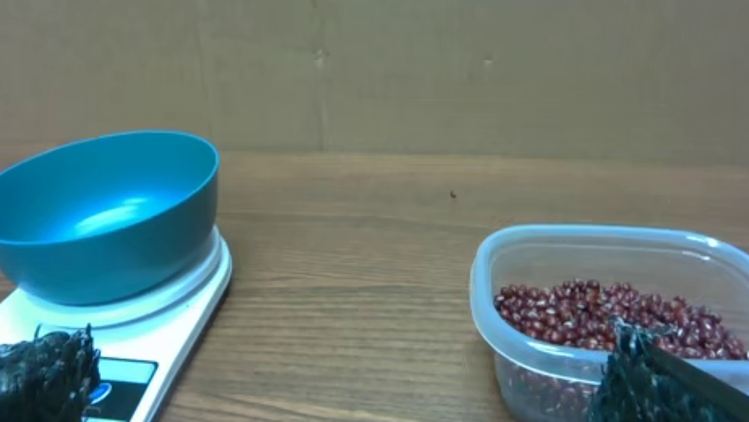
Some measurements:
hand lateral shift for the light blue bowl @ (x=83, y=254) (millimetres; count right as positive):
-157
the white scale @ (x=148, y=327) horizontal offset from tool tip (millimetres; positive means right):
-135
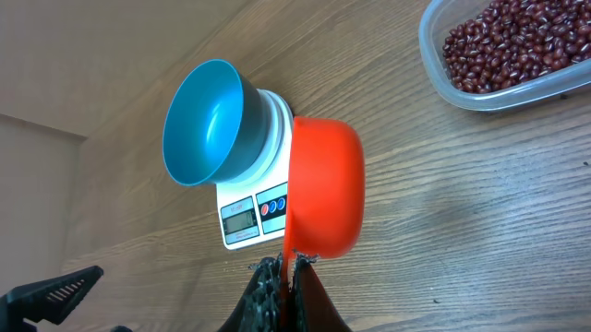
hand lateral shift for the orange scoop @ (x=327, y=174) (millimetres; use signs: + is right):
11
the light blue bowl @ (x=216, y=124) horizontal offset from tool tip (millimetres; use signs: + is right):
-119
